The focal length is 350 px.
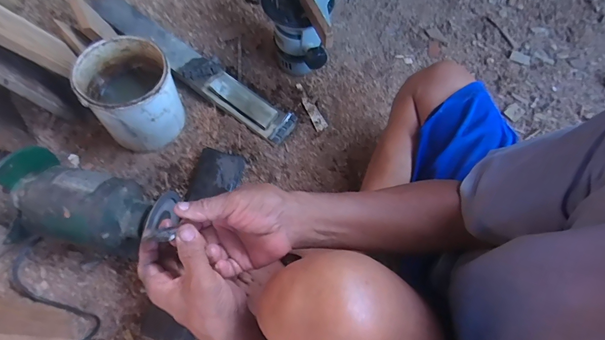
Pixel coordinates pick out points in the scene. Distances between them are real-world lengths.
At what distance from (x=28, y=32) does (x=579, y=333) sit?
899mm

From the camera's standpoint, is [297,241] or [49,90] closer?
[297,241]

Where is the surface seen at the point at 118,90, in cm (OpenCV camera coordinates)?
(-40.6, -17.4, 75.4)

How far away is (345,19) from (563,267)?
0.875m

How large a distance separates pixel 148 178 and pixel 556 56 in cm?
105.0

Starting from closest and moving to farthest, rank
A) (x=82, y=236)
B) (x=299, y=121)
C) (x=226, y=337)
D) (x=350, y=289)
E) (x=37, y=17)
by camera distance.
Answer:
1. (x=350, y=289)
2. (x=226, y=337)
3. (x=82, y=236)
4. (x=299, y=121)
5. (x=37, y=17)

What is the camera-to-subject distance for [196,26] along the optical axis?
0.955 meters

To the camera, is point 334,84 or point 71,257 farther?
point 334,84

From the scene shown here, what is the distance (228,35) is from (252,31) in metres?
0.069

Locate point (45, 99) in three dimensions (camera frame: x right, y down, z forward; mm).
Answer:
(-526, -144, 696)

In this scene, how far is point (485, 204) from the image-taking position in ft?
1.186

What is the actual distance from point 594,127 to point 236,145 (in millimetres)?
642

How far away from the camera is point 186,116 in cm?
83.3

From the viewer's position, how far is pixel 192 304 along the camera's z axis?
33.4 cm

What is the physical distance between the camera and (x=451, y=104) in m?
0.592

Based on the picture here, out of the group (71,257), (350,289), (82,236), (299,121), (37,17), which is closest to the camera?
(350,289)

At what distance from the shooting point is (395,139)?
62.8 cm

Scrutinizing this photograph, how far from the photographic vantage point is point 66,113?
748 millimetres

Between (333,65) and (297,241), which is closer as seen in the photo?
(297,241)

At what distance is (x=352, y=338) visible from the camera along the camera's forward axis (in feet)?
0.854

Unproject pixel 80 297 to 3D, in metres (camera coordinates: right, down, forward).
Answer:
(-0.430, 0.247, 0.664)

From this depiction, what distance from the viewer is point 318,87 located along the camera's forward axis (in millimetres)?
863

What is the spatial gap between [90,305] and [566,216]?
2.481ft
